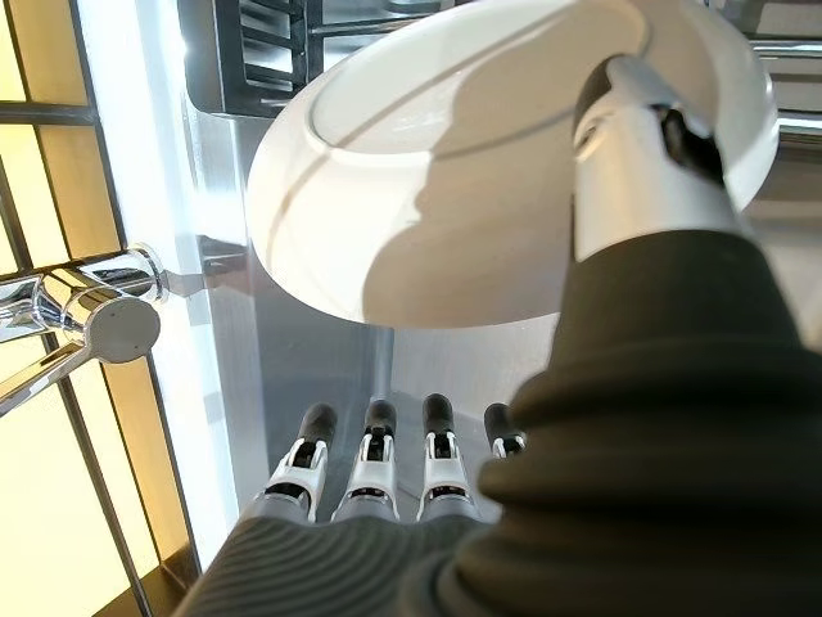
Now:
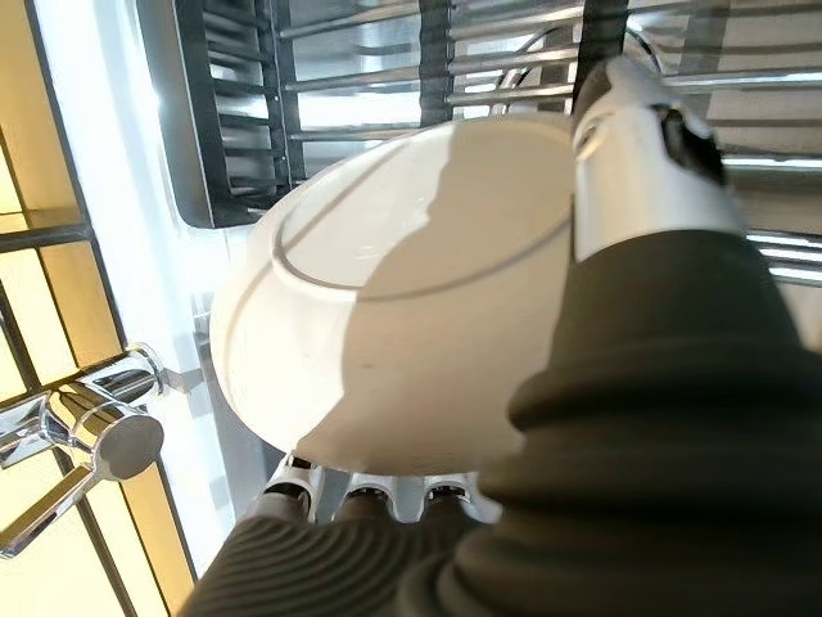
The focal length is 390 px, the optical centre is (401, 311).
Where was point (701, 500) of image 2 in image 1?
on the gripper
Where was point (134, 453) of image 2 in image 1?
[127, 337]
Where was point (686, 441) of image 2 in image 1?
on the gripper
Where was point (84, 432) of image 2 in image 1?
[76, 307]
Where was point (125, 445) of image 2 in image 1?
[119, 329]
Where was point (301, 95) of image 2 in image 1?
out of view
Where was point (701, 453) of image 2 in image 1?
on the gripper
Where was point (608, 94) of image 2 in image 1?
on the gripper
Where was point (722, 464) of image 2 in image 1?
on the gripper
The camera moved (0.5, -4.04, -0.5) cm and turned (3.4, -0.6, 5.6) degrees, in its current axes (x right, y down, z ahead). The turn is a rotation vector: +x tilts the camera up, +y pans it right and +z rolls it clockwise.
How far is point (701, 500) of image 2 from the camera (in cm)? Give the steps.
Same point in image 1: it moves with the camera, so can't triangulate
Depth ≈ 4.0 cm
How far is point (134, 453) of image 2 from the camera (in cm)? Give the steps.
Same point in image 1: (127, 337)
Lens distortion: small
With the camera's turn undone = (127, 337) rotated by (-3.4, 0.6, -5.6) degrees = (136, 387)
Parallax in y = 387 - 453 = -66 px
Pixels from centre = 387 - 311 = 76 px
Depth = (focal length * move down - pixels from centre * move ahead) / parallax = (390 * (-4.04) - 76 * (-0.5)) / (-66) = (-1575.6 - (-38)) / (-66) = -1537.6 / (-66) = 23.3 cm
